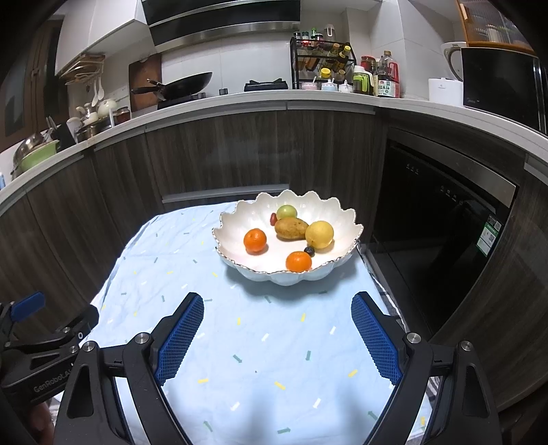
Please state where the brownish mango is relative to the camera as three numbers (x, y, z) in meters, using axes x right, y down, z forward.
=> [0.029, -0.015, 0.438]
